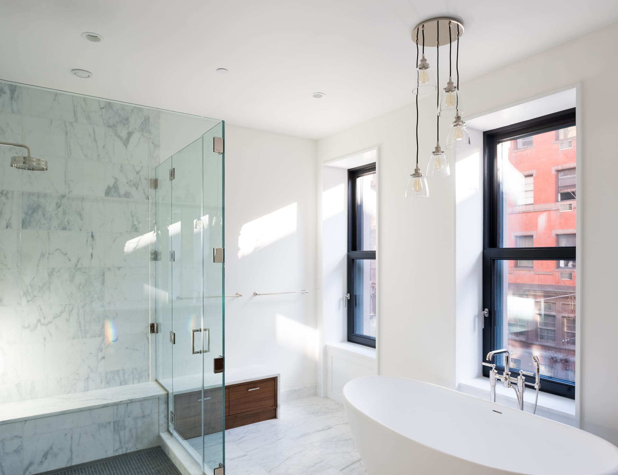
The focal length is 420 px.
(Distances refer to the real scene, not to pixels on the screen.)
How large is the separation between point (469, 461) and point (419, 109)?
242cm

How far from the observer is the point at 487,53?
96.9 inches

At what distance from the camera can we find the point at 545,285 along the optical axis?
275cm

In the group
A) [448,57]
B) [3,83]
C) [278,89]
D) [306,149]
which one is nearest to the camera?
[3,83]

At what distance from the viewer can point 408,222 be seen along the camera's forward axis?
10.8ft

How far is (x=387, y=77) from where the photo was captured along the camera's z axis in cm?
279

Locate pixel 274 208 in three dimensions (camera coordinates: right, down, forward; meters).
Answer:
(-0.34, -0.28, 4.08)

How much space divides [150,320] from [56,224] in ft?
2.42

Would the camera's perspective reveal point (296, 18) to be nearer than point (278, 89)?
Yes

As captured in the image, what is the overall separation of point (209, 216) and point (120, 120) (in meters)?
0.73

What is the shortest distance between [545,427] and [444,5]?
2170 mm

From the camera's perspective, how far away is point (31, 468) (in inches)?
80.6

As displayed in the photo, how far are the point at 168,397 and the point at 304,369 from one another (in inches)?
76.8

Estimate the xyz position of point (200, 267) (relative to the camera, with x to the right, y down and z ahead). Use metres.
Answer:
(-0.63, 0.18, 2.41)

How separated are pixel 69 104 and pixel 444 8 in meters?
1.95

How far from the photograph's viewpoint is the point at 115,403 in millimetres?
2281

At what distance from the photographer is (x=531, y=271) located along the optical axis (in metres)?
2.84

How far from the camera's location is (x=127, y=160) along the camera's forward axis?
2.37m

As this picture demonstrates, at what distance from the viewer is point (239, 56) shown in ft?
8.18

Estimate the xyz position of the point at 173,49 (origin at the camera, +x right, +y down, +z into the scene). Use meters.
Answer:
(-0.78, -1.08, 2.39)

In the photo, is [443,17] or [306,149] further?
[306,149]

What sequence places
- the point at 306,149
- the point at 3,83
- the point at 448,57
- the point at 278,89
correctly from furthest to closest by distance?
the point at 306,149 → the point at 278,89 → the point at 448,57 → the point at 3,83

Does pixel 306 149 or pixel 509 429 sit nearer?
pixel 509 429
